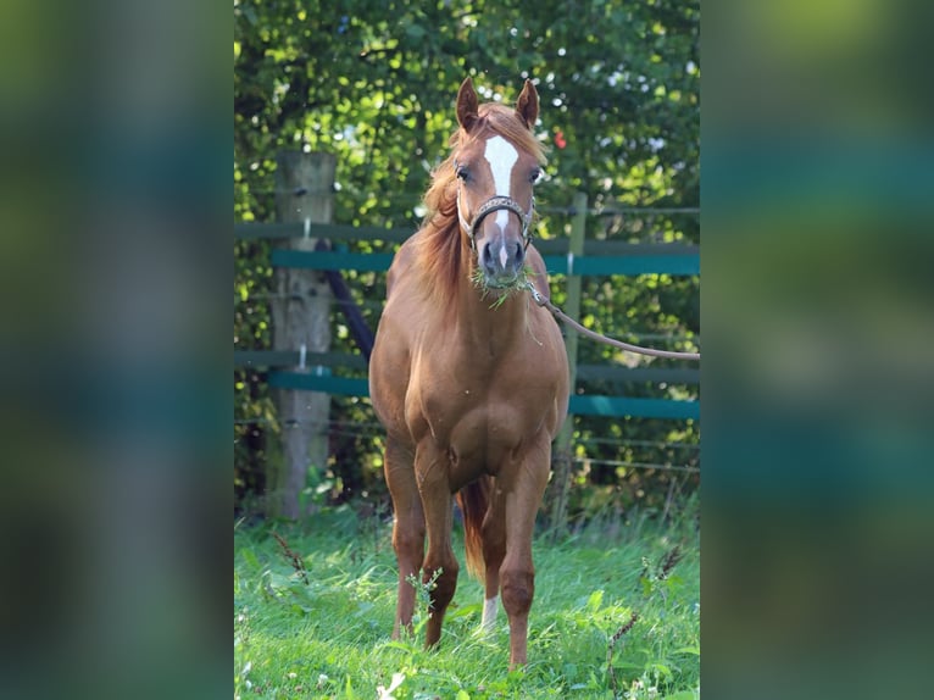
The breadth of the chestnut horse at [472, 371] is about 55 centimeters.
